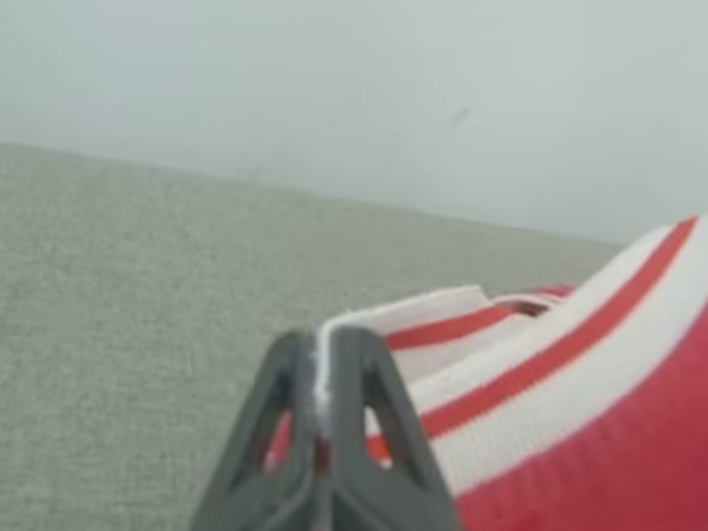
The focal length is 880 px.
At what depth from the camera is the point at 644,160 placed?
1.984 ft

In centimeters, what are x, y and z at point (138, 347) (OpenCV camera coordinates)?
(-6.1, 2.4, 24.5)

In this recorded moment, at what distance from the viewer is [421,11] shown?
0.516m

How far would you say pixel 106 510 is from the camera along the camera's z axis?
193 mm

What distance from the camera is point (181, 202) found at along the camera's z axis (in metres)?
0.338

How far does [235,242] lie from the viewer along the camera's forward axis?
319 millimetres

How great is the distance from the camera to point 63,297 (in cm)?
25.6

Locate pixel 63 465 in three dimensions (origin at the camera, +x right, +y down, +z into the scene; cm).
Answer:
(-6.8, 4.7, 19.9)

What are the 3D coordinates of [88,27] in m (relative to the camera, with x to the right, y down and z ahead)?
(-0.145, -0.130, 0.478)

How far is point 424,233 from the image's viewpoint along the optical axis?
0.378 metres

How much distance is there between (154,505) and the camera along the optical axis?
19.8 centimetres

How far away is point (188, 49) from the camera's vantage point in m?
0.496
